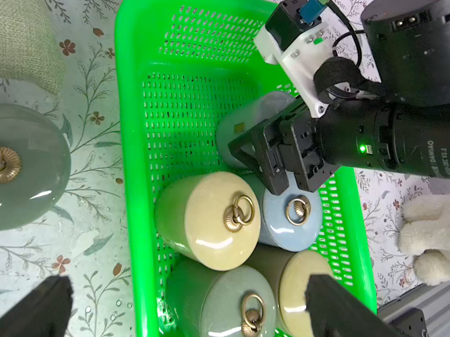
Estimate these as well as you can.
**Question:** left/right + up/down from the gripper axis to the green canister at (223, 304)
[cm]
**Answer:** 2.0 centimeters right, then 12.0 centimeters down.

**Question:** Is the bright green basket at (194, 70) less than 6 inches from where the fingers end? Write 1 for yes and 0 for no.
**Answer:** 0

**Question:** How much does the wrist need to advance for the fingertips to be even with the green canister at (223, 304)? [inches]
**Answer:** Approx. 2.8 inches.

